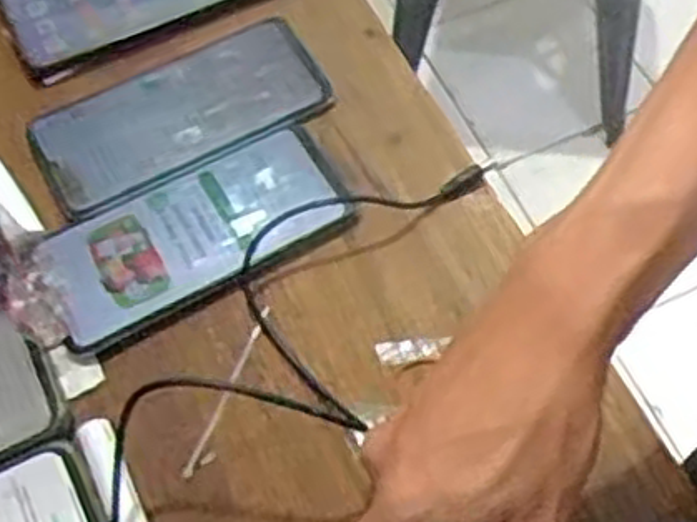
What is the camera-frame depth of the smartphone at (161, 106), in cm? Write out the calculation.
Opposite edges: (44, 175), (310, 54)
Actual size parallel to the image plane ≈ 17.2 cm
Apparent size = √((310 − 44)² + (175 − 54)²) = 292 px
Focal length ≈ 1000 px
Distance from the camera = focal length × actual size / apparent size = 1000 × 17.2 / 292 = 58.9 cm
